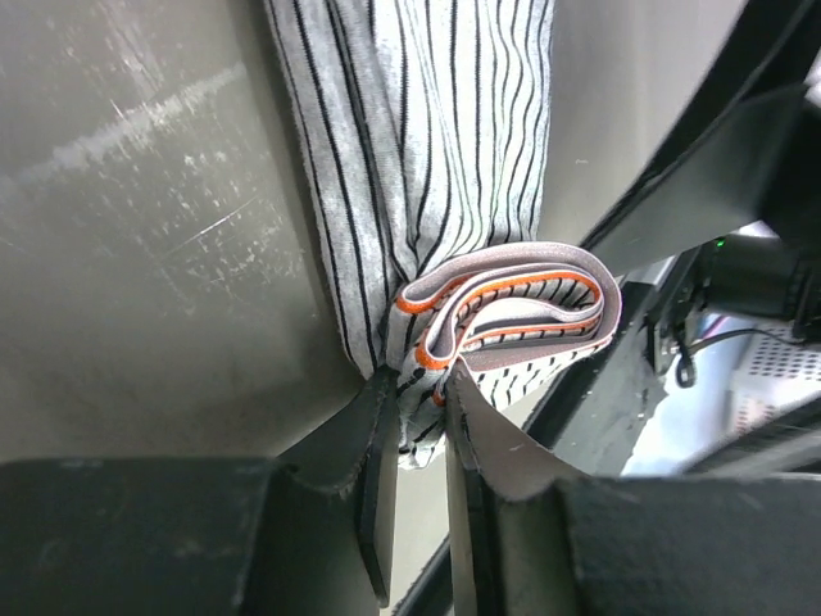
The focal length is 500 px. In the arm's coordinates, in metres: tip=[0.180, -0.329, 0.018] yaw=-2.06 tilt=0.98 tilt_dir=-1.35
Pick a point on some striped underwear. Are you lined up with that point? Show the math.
Striped underwear: pixel (522, 308)
Where the gripper would land if lowered vertically: (400, 365)
Gap right in the image ≈ 0.017 m
Gap up in the image ≈ 0.021 m
Image right, in the arm's axes = (cos(yaw), sin(yaw)) = (cos(-2.06), sin(-2.06)) = (-0.470, -0.883)
Image up, in the arm's axes = (-sin(yaw), cos(yaw)) = (0.883, -0.470)
Move = gap right × image right + gap up × image up = 0.017 × (-0.470, -0.883) + 0.021 × (0.883, -0.470) = (0.011, -0.025) m
Target = tip + move = (0.180, -0.329) + (0.011, -0.025) = (0.191, -0.354) m
Distance to move = √(0.011² + (-0.025)²) = 0.027 m
Lined up (within 0.02 m)? 0.027 ≥ 0.02, so no
